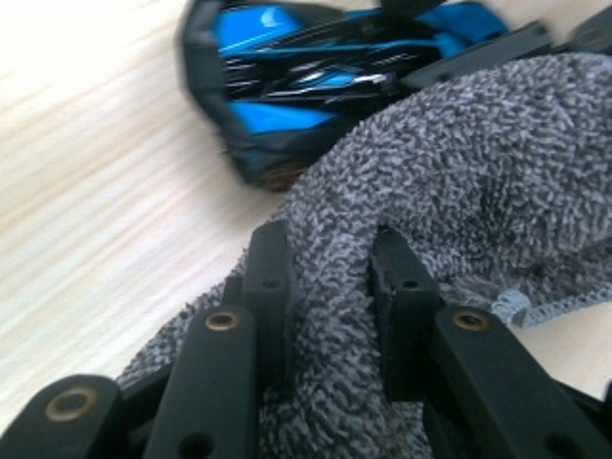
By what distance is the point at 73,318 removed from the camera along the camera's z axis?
0.12m

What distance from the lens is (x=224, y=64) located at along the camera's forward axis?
130mm

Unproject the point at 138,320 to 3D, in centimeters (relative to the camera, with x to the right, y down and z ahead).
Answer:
(-5.2, 2.8, 12.6)

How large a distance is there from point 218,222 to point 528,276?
0.09m

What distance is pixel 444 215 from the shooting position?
0.304 ft

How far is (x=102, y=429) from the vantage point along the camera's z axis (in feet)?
0.16

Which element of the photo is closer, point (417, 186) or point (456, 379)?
point (456, 379)

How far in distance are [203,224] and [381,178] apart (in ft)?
0.24

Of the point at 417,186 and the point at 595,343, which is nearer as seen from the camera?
the point at 417,186

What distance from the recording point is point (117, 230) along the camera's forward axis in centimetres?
13.5

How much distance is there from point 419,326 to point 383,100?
0.299 feet

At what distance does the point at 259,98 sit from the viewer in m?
0.13

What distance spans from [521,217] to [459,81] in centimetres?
3.2

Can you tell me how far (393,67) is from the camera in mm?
140

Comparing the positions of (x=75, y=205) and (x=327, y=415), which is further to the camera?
(x=75, y=205)

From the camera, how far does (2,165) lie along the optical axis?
0.14 m

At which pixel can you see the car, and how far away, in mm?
[299, 90], 135 mm

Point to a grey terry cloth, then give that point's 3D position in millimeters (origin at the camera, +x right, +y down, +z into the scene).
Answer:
(490, 180), at (39, -10, 89)

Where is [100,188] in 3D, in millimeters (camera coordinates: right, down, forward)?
(-71, -14, 139)
